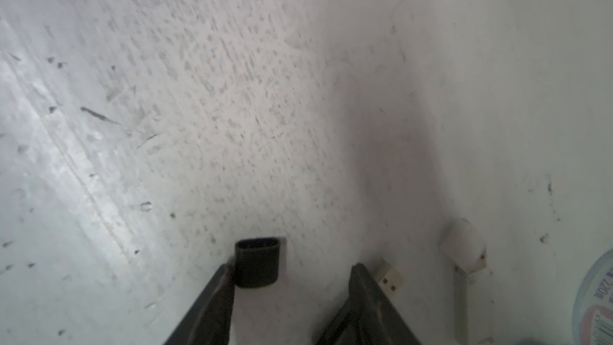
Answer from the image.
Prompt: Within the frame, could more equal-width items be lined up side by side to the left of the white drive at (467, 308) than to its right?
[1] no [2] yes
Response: 2

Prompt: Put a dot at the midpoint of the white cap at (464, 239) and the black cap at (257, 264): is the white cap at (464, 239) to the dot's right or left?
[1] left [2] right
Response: 2

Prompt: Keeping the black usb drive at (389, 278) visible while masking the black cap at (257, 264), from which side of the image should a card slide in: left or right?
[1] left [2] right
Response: 1

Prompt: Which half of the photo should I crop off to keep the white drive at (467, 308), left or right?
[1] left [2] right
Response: 1

